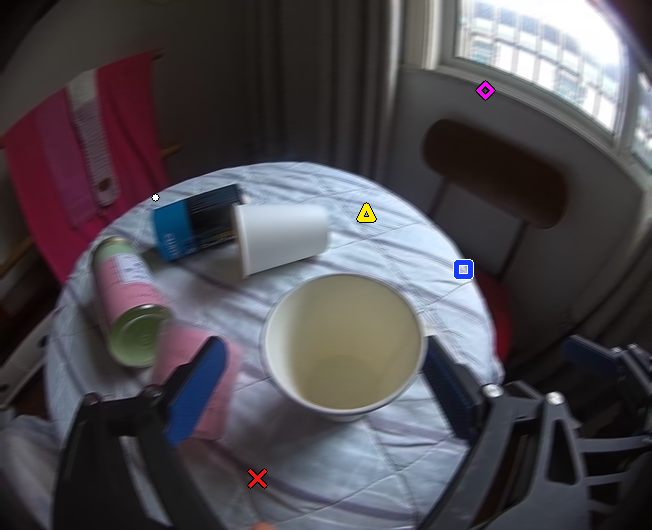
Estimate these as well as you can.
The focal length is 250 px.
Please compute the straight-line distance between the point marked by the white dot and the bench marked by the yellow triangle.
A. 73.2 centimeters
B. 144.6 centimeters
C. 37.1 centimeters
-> C.
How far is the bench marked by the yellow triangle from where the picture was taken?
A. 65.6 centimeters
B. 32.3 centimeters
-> B.
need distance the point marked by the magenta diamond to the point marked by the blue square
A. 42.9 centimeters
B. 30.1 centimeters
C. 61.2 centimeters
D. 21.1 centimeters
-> C.
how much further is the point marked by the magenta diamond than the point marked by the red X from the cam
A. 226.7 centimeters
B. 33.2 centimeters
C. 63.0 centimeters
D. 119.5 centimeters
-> B.
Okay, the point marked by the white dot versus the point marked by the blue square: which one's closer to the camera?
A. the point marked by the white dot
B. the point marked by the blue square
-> B.
